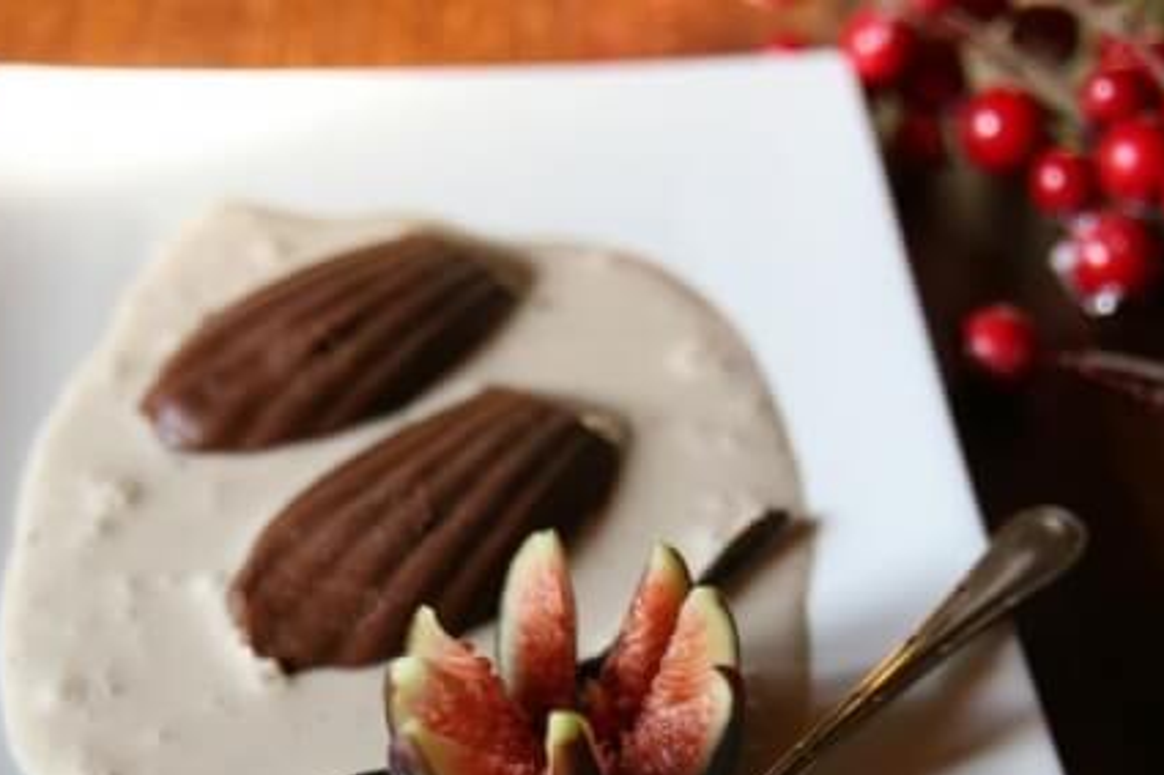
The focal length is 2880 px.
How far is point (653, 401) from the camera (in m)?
0.51
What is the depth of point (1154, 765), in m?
0.47
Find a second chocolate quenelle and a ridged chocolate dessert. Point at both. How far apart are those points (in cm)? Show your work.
Second chocolate quenelle: pixel (420, 527), depth ≈ 46.9 cm
Ridged chocolate dessert: pixel (335, 343), depth ≈ 49.9 cm
Offset in the image plane ≈ 3.6 cm
Depth offset = 49.9 − 46.9 = 3.0 cm
Distance = √(offset in the image plane² + depth offset²) = √(3.6² + 3.0²) = 4.7 cm
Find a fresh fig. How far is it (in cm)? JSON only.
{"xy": [568, 721], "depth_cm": 41.1}
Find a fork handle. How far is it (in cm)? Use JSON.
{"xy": [938, 636], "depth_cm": 45.4}
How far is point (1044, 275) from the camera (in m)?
0.55
